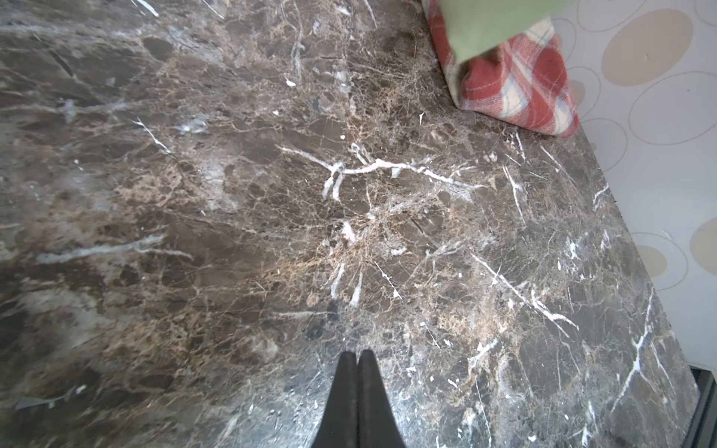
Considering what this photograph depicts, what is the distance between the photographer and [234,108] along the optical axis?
17.7 centimetres

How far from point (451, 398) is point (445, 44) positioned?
338mm

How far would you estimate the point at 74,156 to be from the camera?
0.431 feet

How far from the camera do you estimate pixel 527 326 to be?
0.828ft

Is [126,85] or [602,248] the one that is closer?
[126,85]

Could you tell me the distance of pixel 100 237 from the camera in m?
0.128

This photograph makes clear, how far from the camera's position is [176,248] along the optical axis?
14.1 cm

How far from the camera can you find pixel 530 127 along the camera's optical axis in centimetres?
33.8

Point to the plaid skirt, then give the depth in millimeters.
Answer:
(515, 85), 293 millimeters

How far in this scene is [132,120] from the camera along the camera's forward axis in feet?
0.484

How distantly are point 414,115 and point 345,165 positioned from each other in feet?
0.352

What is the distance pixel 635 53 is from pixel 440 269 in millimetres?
573

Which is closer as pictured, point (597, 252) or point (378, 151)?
point (378, 151)

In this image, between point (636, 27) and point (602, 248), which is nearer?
point (602, 248)

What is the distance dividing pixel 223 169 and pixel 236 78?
0.070 m

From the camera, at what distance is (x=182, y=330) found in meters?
0.132

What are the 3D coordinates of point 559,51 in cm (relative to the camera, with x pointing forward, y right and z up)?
(36.3, 29.5, 23.4)

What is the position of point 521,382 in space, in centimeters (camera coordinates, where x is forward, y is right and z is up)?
(22.9, 15.1, -13.6)
